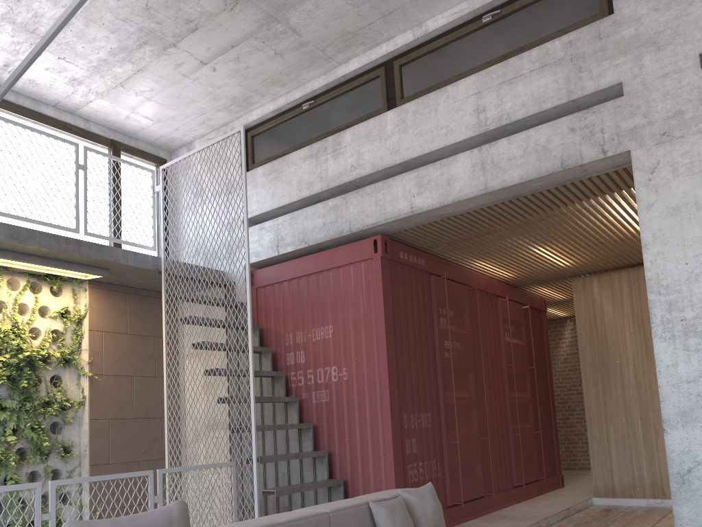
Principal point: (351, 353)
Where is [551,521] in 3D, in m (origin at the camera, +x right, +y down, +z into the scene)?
(2.33, 1.95, 6.99)

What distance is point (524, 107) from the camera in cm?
517

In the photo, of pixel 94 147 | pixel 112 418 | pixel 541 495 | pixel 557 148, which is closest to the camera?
pixel 557 148

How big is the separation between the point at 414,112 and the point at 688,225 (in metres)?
2.76

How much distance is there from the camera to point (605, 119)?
475 cm

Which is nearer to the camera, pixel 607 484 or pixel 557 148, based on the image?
pixel 557 148

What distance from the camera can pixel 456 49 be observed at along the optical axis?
5.74 m

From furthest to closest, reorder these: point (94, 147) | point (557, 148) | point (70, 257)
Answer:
point (94, 147), point (70, 257), point (557, 148)

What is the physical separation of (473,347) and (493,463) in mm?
1518

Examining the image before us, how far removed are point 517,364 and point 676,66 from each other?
189 inches

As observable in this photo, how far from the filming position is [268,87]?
6814mm

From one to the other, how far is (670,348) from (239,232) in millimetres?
4909

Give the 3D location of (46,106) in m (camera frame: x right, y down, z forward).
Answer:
(-3.48, -2.83, 6.89)

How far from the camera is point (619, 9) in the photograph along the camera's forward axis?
4.74 metres

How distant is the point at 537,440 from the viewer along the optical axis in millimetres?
9056

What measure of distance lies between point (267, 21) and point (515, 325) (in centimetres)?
526

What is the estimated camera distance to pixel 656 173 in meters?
4.50

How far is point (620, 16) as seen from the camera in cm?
473

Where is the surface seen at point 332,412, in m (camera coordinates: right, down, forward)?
(-0.19, 0.62, 6.40)

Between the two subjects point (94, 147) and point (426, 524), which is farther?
point (94, 147)

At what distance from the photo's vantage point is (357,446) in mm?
6178

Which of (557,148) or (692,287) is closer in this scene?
(692,287)

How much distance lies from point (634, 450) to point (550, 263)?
2.75m
